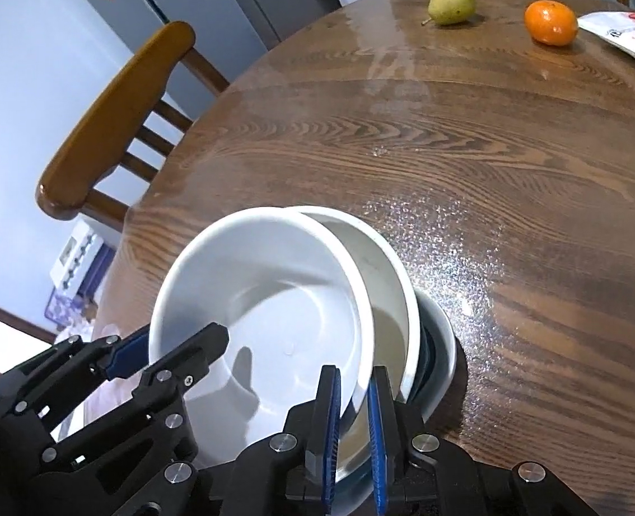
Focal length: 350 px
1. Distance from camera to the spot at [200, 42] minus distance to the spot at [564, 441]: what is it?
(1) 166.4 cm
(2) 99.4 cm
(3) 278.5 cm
(2)
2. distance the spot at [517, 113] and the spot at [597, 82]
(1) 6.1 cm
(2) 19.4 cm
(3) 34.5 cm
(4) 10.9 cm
(4)
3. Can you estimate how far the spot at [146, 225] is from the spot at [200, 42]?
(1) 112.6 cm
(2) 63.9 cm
(1)
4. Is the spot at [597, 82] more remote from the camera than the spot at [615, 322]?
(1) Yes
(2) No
(1)
